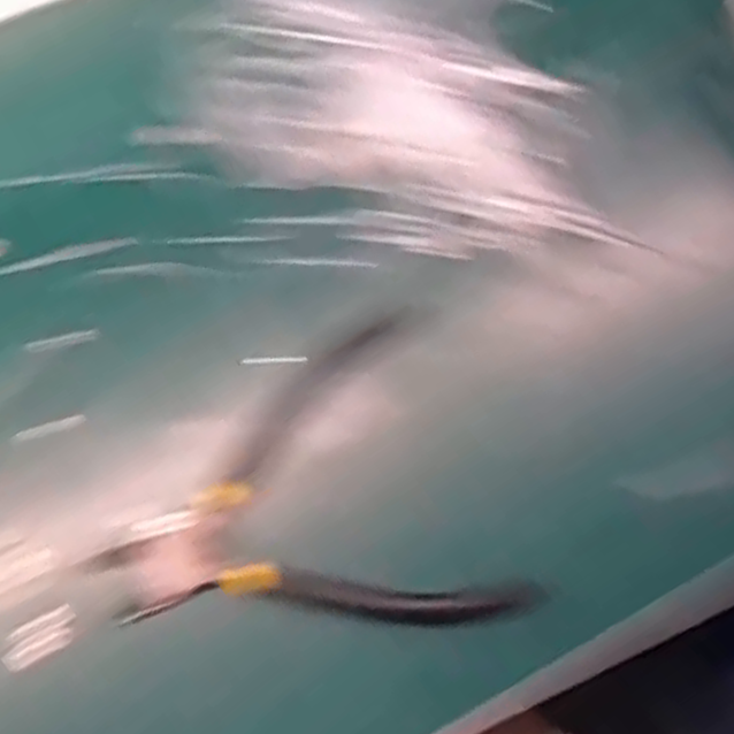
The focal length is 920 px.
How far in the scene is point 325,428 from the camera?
0.357 metres

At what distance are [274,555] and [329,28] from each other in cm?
22.1

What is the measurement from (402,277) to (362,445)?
0.068 meters

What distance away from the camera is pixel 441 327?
1.189ft

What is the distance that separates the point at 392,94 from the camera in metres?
0.381

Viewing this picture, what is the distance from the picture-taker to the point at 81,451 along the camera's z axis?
1.137 feet

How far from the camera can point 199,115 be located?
37.8cm

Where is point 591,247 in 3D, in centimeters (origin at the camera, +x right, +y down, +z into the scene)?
(9.0, -4.8, 36.7)

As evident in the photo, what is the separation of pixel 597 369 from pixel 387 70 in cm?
15.2

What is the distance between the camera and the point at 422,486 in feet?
1.186

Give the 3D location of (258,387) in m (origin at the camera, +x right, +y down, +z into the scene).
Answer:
(-0.042, 0.008, 0.355)

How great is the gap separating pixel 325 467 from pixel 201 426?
5.0 centimetres

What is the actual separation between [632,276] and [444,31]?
13.2cm

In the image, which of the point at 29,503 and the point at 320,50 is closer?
the point at 29,503

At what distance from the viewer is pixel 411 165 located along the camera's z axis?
14.67 inches

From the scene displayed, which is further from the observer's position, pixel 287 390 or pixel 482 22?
pixel 482 22

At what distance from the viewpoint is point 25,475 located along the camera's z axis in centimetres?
34.4

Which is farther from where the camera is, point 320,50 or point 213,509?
point 320,50

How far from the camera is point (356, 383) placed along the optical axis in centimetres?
35.9

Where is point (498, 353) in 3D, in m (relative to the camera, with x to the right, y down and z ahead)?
(0.052, -0.005, 0.362)

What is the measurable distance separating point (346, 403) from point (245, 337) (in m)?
0.047
